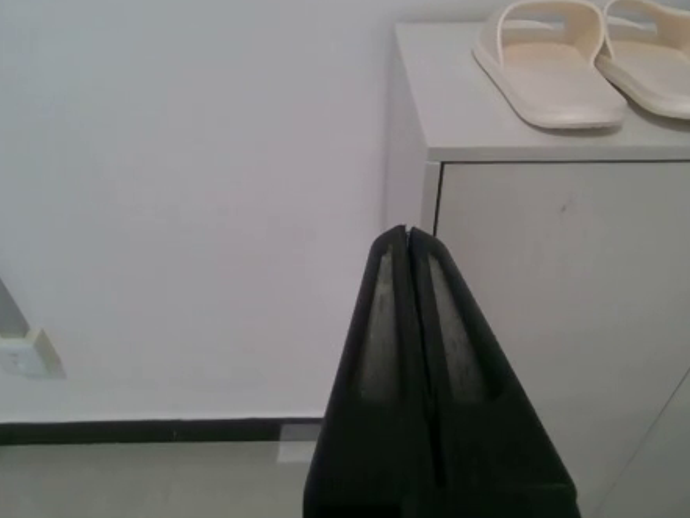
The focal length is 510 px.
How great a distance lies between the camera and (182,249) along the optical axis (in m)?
0.618

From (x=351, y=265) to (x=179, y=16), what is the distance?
321mm

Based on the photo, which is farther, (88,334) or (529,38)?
(88,334)

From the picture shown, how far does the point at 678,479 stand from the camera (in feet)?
1.630

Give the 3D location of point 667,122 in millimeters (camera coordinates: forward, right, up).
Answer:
(287, 187, 79)

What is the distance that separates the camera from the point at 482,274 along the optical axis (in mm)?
319

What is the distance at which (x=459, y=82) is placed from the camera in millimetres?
334

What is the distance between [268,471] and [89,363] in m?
0.319

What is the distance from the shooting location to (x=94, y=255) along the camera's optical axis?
622 mm

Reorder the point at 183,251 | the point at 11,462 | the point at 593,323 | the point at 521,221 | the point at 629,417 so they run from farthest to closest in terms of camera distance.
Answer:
the point at 11,462, the point at 183,251, the point at 629,417, the point at 593,323, the point at 521,221

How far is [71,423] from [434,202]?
0.777 metres

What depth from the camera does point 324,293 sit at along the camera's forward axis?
66.1 cm

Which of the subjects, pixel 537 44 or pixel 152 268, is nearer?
pixel 537 44

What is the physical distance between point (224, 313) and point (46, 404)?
355 mm

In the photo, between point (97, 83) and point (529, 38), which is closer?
point (529, 38)

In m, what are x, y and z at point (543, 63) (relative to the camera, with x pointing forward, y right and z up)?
(0.323, 0.128, 0.126)

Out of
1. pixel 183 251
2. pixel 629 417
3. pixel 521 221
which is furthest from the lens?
pixel 183 251

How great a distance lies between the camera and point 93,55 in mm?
485

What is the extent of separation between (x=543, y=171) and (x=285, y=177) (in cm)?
33.5

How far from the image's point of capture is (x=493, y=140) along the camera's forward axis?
10.64 inches

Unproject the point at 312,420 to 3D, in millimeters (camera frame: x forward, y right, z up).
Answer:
(817, -52, -258)

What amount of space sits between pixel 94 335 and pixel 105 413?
0.584 ft

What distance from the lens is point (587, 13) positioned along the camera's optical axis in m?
0.331
